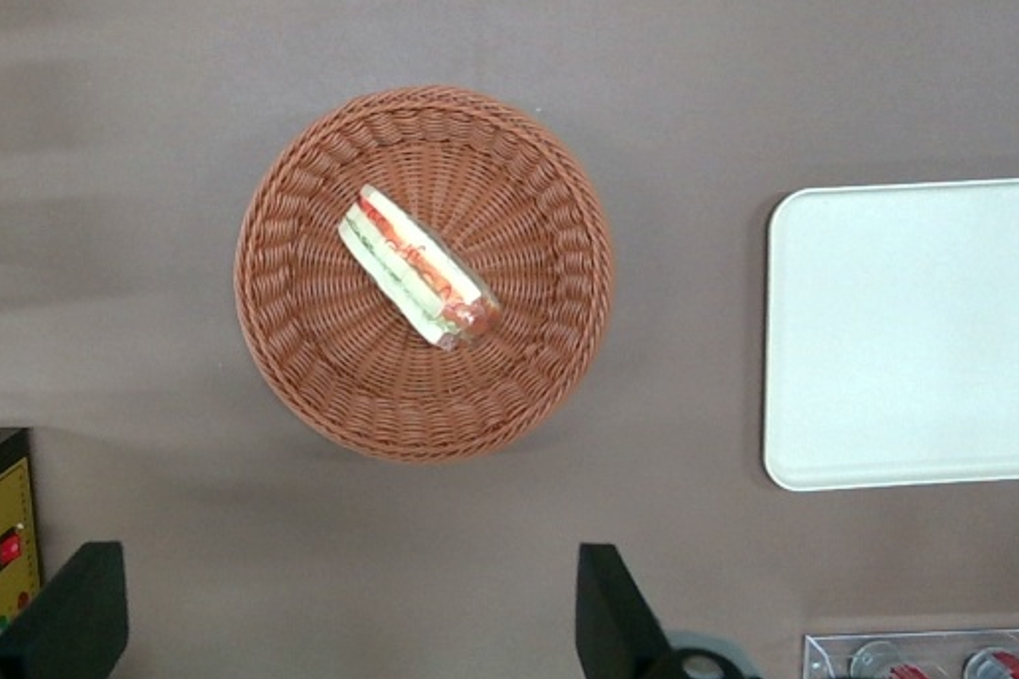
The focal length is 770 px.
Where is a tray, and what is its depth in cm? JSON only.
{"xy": [915, 335], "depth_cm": 63.4}
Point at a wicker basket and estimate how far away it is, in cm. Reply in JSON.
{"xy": [331, 329], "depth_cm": 61.3}
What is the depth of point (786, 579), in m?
0.670
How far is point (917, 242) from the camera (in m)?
0.621
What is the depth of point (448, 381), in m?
0.618
